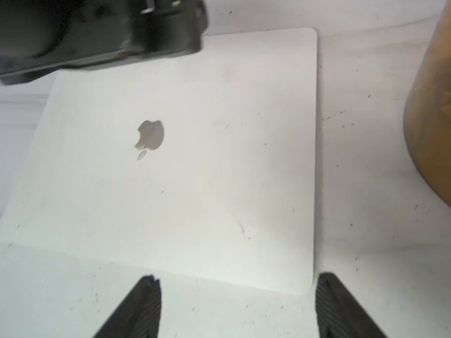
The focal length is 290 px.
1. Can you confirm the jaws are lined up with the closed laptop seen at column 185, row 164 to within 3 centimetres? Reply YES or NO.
NO
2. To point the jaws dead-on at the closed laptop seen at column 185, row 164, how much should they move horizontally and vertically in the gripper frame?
left by 4.8 centimetres, down by 5.8 centimetres
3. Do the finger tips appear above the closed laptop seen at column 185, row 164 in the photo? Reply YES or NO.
NO
